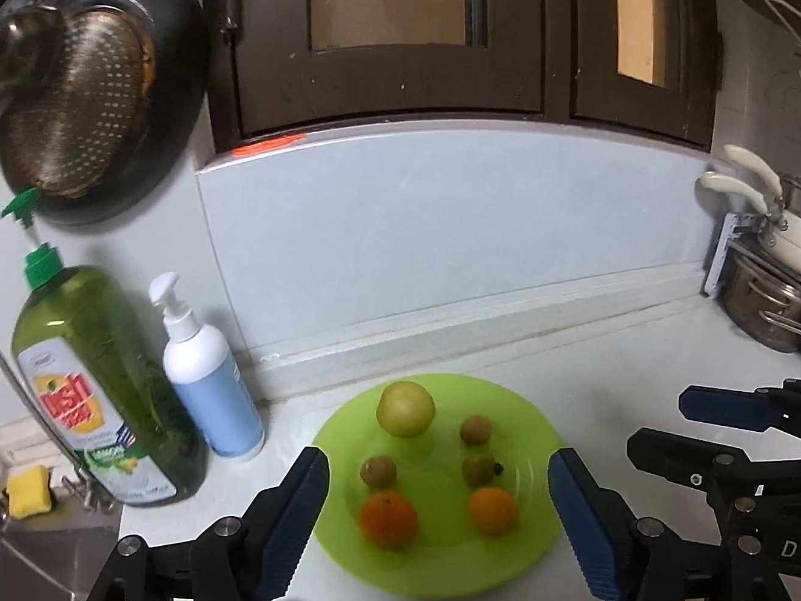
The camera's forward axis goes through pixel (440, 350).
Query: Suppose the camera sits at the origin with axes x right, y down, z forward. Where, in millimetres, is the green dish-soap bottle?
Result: [-230, 16, 193]
